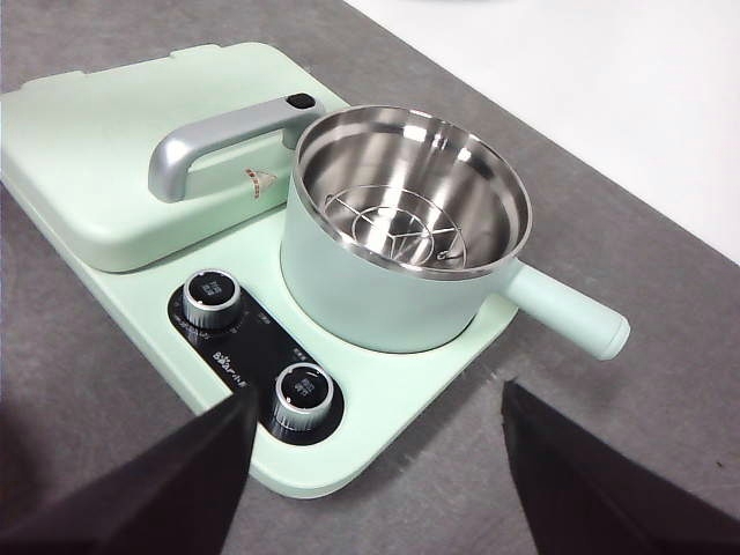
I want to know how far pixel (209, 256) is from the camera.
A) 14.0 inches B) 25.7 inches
A
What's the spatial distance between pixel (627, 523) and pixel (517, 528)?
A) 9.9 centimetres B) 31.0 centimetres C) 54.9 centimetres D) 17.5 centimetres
B
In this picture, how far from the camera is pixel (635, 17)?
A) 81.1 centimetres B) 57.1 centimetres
B
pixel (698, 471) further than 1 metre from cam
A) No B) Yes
A
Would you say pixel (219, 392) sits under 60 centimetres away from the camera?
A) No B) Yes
B
